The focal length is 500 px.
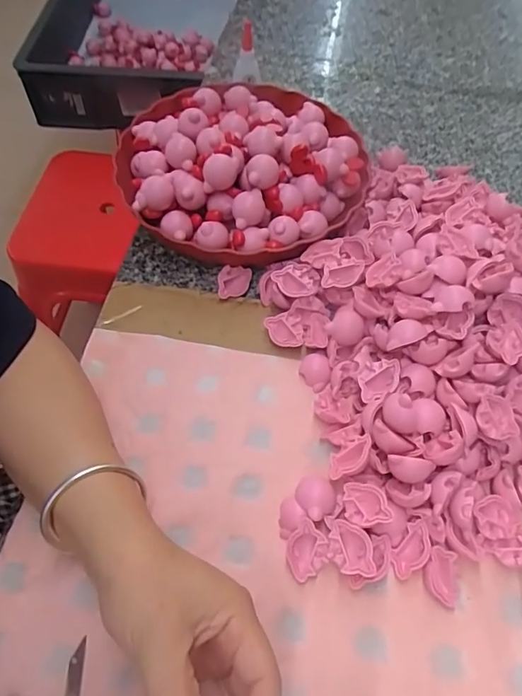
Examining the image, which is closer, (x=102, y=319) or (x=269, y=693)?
(x=269, y=693)

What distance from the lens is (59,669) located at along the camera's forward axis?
0.980 ft

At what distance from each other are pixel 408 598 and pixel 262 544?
10.2 cm

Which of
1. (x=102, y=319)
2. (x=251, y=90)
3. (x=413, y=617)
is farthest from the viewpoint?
(x=251, y=90)

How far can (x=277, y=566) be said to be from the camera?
1.091 feet

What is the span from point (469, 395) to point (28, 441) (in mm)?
295

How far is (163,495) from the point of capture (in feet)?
1.160

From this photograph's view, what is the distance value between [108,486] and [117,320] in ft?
0.575

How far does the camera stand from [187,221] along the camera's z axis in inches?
17.25

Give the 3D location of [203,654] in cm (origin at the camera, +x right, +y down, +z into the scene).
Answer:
(-3.0, 15.9, 25.8)

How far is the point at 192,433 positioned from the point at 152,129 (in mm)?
296

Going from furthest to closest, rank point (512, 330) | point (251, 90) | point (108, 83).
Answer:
point (108, 83), point (251, 90), point (512, 330)

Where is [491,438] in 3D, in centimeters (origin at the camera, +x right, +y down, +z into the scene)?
(15.8, 6.2, 34.0)

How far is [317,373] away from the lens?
401mm

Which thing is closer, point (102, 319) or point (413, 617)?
point (413, 617)

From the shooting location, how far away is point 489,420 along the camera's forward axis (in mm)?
340

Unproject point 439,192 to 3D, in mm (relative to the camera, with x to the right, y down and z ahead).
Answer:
(169, -147, 471)

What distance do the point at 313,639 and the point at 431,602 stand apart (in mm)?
81

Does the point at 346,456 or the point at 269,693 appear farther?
the point at 346,456

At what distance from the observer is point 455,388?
0.350 metres

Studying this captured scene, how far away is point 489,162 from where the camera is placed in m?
0.560

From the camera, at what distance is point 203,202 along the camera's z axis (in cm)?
43.6

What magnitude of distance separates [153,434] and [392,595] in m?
0.200
